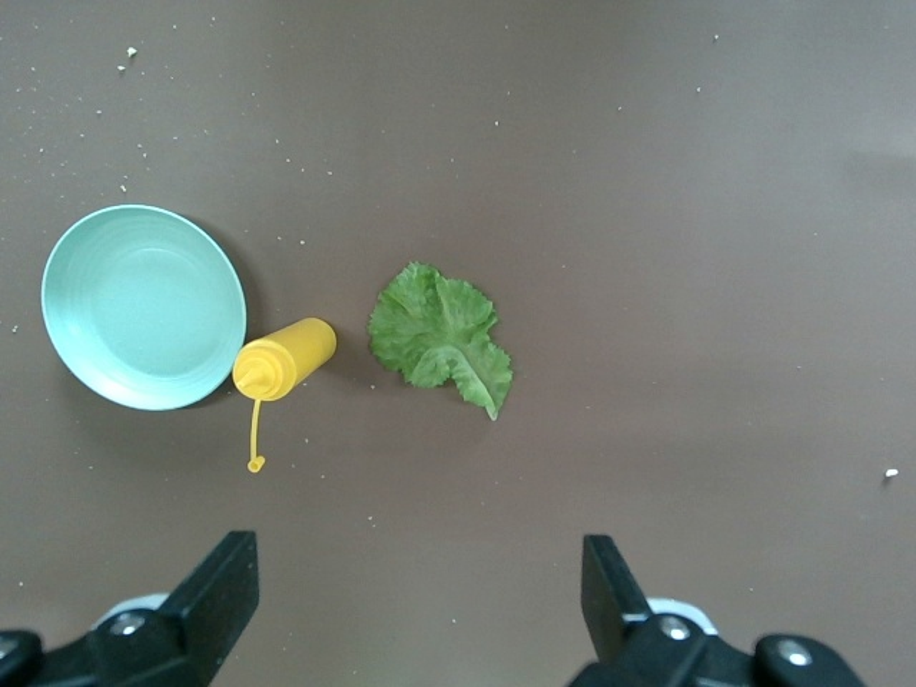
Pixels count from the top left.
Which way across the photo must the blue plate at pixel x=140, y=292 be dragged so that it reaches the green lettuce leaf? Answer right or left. right
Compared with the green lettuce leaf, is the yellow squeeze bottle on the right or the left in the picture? left
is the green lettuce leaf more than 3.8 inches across yes
